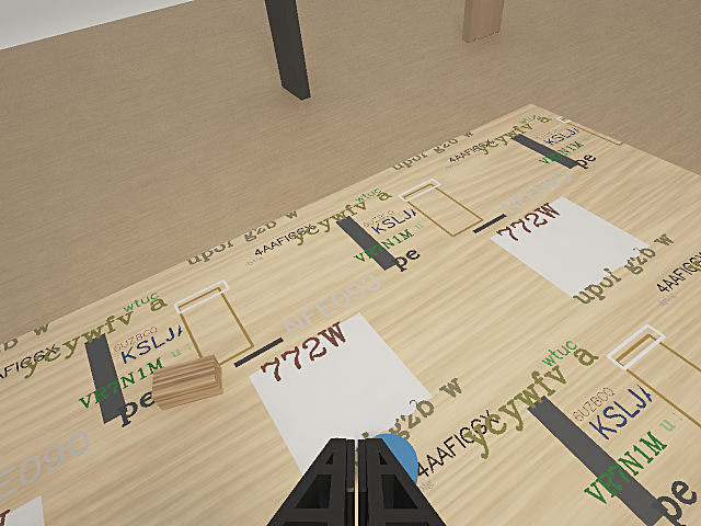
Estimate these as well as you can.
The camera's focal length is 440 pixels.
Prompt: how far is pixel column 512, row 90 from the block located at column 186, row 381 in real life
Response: approximately 2.240 m

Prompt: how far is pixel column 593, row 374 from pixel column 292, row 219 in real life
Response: approximately 0.442 m

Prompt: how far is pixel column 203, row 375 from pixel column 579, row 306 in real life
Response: approximately 0.430 m

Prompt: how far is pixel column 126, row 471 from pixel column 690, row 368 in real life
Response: approximately 0.570 m

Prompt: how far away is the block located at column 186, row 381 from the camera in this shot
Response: approximately 0.460 m

